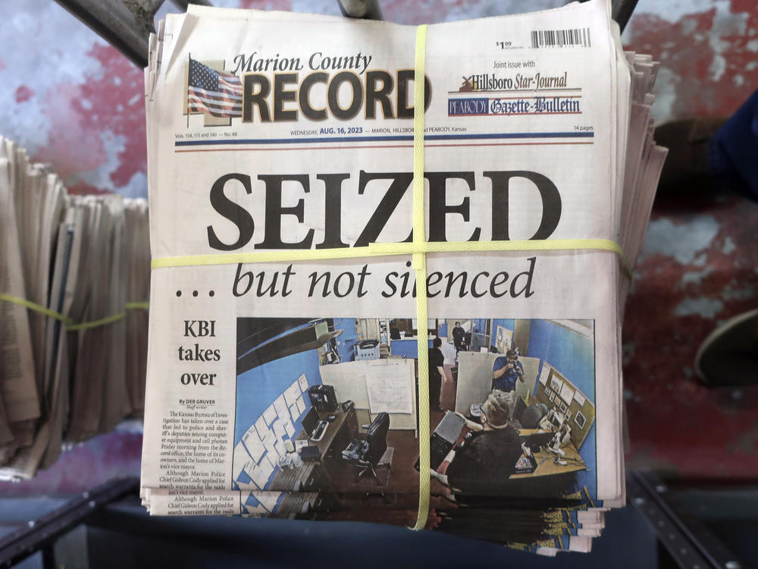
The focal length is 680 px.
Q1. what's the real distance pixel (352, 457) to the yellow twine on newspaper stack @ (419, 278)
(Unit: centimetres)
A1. Best guess: 11.8cm.

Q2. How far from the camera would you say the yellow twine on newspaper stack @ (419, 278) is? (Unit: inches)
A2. 16.3in from the camera.

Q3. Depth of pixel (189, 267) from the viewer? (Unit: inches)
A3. Looks like 16.8in.

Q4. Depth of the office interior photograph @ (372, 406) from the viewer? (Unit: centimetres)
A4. 42.0cm, roughly.

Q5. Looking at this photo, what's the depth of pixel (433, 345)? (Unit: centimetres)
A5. Pixel (433, 345) sits about 41.6cm away.

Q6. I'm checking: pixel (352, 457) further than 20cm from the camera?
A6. yes

